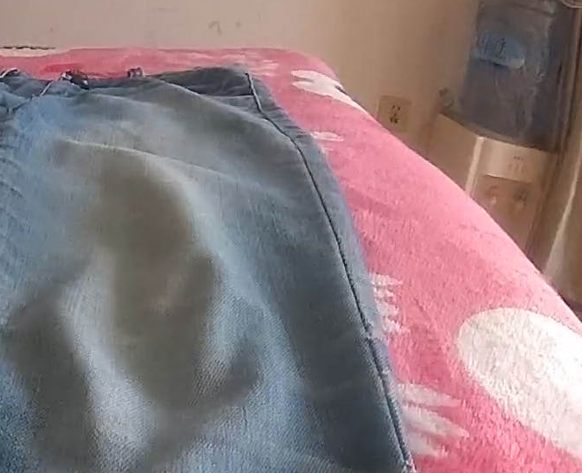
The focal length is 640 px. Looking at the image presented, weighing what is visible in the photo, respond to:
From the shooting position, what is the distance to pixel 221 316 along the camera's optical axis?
232 millimetres

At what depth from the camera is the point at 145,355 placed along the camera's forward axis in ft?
0.678

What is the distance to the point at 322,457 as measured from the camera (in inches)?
6.97

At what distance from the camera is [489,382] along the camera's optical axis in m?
0.227

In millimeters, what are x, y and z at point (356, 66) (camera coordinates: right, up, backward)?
(168, 417, -1548)

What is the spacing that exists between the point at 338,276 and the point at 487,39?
136.5 centimetres

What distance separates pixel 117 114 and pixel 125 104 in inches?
1.26

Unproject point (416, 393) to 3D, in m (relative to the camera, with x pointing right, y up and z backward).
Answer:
(0.043, -0.051, -0.213)

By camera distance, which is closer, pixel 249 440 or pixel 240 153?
pixel 249 440

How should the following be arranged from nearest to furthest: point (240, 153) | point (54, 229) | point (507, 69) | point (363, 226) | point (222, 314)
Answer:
point (222, 314) → point (54, 229) → point (363, 226) → point (240, 153) → point (507, 69)

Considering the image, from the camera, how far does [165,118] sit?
0.467 meters

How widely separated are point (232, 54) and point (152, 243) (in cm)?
65.3

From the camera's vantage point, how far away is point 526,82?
1438mm

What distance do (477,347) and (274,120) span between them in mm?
300

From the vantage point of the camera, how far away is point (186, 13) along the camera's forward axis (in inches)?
55.49

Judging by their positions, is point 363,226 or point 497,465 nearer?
point 497,465

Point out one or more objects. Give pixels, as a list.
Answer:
- water dispenser (509,61)

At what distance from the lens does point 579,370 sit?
250mm
